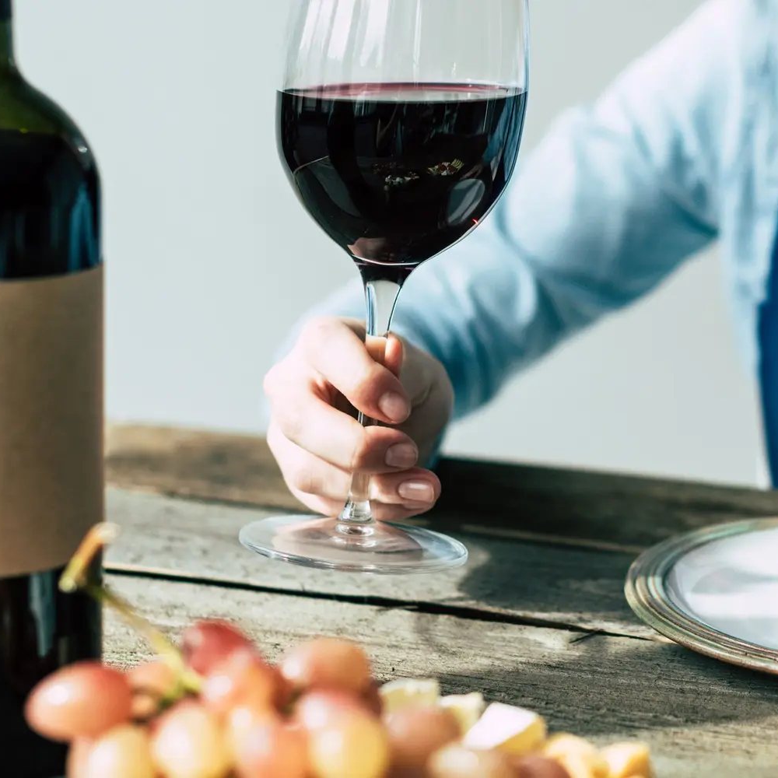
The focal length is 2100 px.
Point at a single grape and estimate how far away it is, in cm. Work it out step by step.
Position in the image: (78, 702)
Opposite edges: (25, 716), (129, 686)
Size in the image = sqrt((129 - 25)**2 + (716 - 686)**2) = 108 px
True size ~ 2.9 cm
Depth = focal length * true size / size in the image = 2100 * 2.9 / 108 = 56.4 cm
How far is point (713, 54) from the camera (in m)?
1.269
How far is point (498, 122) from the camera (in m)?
0.763
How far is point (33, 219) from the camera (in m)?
0.606
